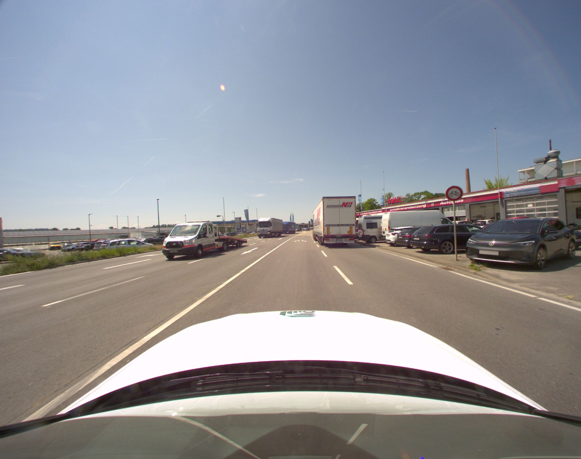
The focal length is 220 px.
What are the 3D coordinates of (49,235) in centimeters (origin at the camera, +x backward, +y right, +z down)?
(-6960, -7852, 218)

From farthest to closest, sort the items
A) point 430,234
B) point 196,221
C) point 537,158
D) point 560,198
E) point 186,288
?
1. point 537,158
2. point 560,198
3. point 196,221
4. point 430,234
5. point 186,288

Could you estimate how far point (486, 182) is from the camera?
144 feet

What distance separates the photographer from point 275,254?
1315 centimetres

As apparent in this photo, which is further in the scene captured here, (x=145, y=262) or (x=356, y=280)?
(x=145, y=262)

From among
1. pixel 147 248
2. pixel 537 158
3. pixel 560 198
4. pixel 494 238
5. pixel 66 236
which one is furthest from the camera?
pixel 66 236

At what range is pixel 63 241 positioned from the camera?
6542cm

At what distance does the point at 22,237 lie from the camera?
64237 millimetres

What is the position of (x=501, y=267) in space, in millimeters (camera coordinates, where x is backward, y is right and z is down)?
(-7494, 7150, 1329)

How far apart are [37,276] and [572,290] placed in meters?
17.1

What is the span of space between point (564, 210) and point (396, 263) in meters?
25.4

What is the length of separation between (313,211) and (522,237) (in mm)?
21712

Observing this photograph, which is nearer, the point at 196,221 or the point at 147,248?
the point at 196,221

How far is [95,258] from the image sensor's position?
44.5 ft

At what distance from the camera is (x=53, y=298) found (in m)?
5.46

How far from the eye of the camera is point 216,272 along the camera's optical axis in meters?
7.99

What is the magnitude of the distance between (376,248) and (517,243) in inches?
330

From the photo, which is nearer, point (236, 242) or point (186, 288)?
point (186, 288)

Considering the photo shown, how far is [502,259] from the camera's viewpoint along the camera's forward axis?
288 inches

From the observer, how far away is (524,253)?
6.73 m

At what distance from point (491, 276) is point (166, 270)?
11.4 meters

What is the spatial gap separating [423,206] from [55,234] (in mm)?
105001

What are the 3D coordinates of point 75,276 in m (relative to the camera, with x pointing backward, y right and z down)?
(-8.65, -8.71, 1.88)
